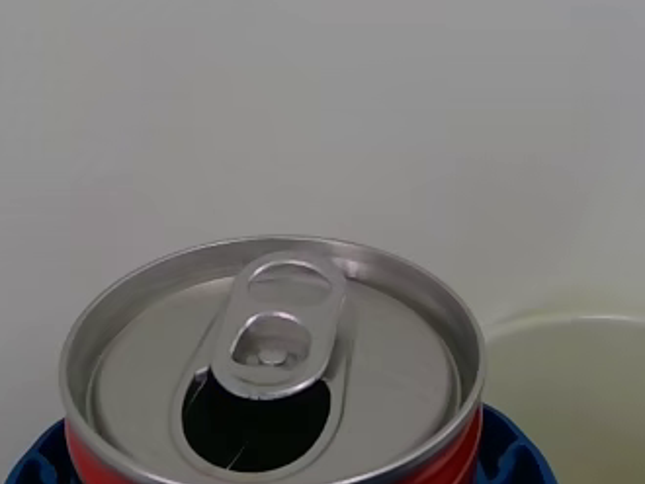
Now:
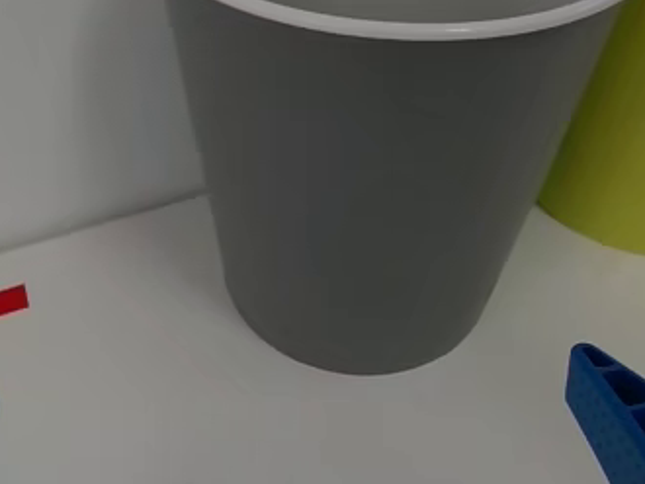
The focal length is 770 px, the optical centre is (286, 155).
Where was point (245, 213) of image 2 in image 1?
out of view
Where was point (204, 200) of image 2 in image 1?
out of view
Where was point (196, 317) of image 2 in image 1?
out of view
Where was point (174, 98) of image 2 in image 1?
out of view
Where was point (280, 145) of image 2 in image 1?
out of view
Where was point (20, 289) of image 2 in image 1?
out of view
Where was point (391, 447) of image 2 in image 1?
out of view
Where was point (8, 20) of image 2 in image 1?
out of view
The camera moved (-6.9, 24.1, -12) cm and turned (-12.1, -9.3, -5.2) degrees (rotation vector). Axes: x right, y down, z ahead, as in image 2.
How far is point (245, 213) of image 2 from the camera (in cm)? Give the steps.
Match in image 1: out of view, so can't triangulate
Estimated depth ≈ 35.0 cm
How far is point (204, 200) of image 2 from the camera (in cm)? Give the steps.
Match in image 1: out of view, so can't triangulate
Estimated depth ≈ 51.0 cm
